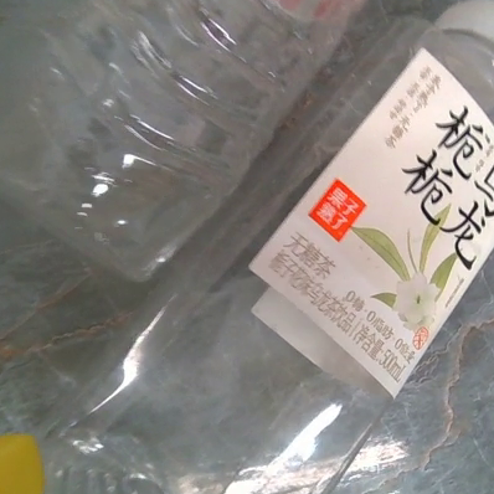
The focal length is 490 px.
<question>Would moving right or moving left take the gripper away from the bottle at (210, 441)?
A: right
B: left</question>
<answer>A</answer>
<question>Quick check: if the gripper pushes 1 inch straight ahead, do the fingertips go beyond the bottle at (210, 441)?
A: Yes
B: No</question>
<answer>B</answer>
